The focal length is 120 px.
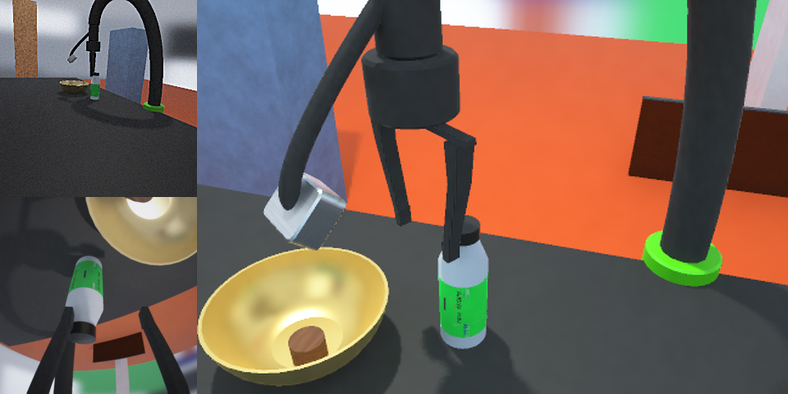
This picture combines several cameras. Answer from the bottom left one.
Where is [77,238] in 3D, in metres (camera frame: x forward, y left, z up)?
(0.168, 0.032, 0.087)

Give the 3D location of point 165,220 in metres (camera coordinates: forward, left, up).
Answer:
(0.134, -0.099, 0.111)

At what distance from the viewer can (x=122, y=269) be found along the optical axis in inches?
8.27

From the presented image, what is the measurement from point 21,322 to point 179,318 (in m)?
1.863

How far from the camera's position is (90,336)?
0.366 ft

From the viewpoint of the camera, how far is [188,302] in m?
1.215

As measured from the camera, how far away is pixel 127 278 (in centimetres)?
22.4

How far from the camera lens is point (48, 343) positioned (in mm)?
2169

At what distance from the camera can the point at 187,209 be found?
10.6cm

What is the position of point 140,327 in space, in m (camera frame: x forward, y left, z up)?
(1.613, -0.606, -0.463)

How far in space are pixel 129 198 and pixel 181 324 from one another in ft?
6.958

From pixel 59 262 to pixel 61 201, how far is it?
0.104 meters

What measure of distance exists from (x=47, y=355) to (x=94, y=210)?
135 mm

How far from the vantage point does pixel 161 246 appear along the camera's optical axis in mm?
143

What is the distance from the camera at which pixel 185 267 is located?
198 millimetres

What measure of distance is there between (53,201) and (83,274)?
11.7cm

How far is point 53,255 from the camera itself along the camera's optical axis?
188mm
